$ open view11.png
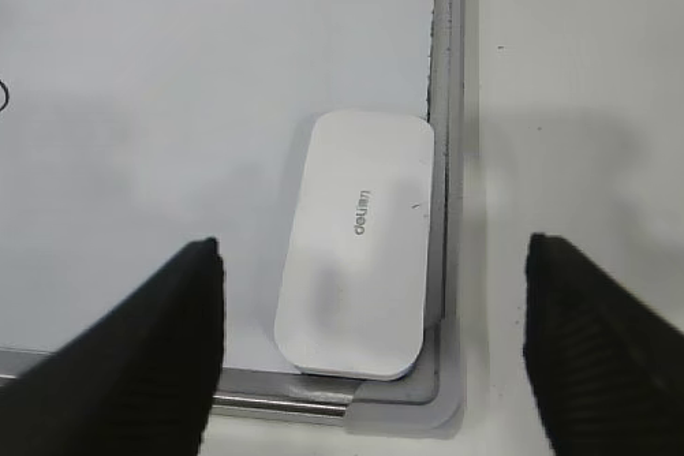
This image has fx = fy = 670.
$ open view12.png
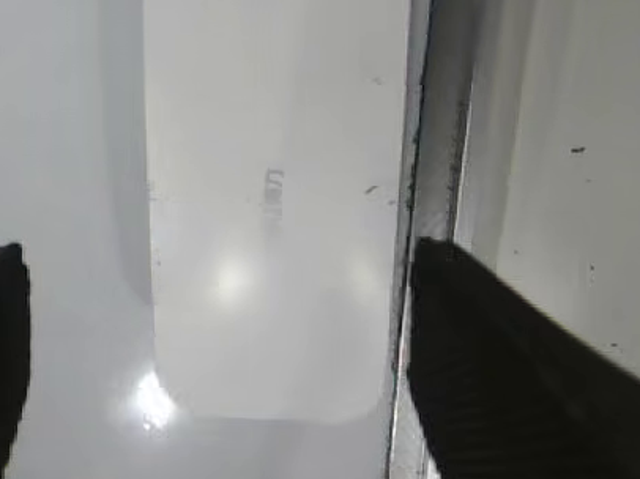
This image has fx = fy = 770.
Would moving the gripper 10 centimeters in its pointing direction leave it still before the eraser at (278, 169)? nope
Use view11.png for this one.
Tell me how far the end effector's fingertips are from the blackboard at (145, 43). roughly 33.4 centimeters
